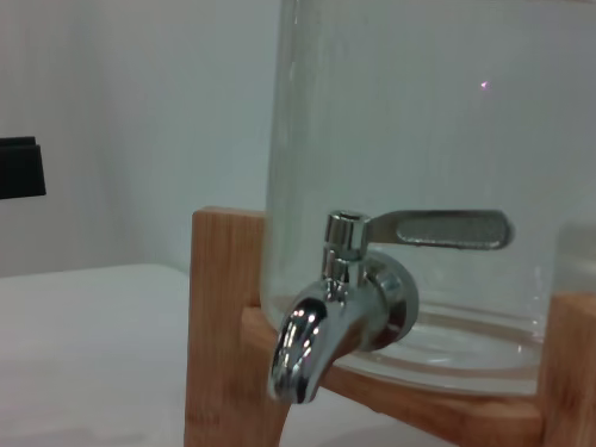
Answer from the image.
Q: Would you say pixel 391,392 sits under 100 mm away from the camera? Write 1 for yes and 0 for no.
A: 0
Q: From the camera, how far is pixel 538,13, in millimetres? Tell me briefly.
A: Approximately 232 mm.
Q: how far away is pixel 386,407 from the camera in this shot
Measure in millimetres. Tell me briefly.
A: It's about 257 mm away.
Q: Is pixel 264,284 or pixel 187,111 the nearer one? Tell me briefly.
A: pixel 264,284
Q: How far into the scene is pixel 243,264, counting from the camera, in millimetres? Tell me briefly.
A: Approximately 324 mm.
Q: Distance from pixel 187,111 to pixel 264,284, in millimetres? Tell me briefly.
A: The distance is about 452 mm.
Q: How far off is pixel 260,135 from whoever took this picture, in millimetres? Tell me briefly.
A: Somewhere near 636 mm.
